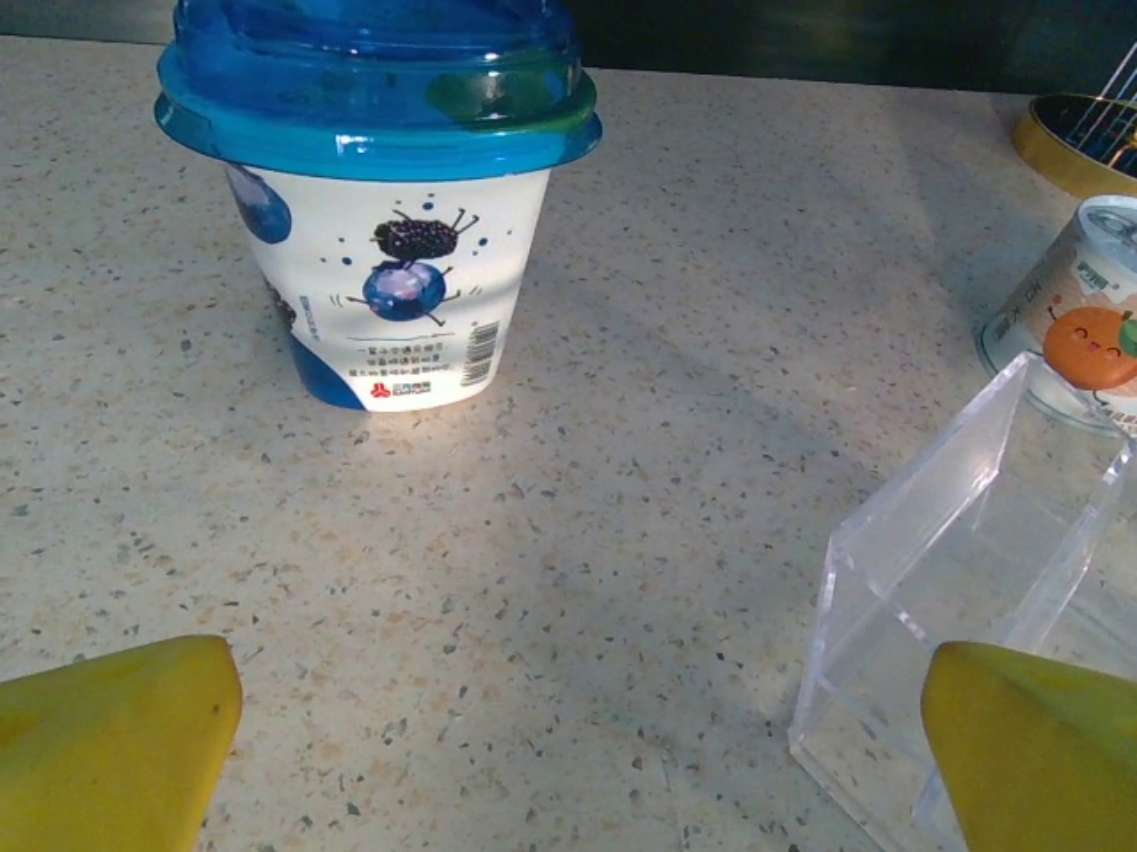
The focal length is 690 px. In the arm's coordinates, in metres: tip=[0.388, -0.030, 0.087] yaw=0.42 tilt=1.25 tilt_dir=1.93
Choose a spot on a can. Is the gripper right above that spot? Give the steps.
Can: at (1072, 311)
Where the gripper would land: (521, 830)
Offset right in the picture ≈ 0.184 m
Offset up in the picture ≈ 0.164 m
Picture right, in the arm's axes = (cos(yaw), sin(yaw)) = (cos(0.42), sin(0.42)) = (0.913, 0.408)
Picture up, in the arm's axes = (-sin(yaw), cos(yaw)) = (-0.408, 0.913)
Move = offset right · picture right + offset up · picture up = 0.184 · (0.913, 0.408) + 0.164 · (-0.408, 0.913) = (0.101, 0.225) m
New position = tip + move = (0.388, -0.030) + (0.101, 0.225) = (0.489, 0.195) m
Distance to move = √(0.101² + 0.225²) = 0.247 m
Lined up (within 0.02 m)? 0.247 ≥ 0.02, so no
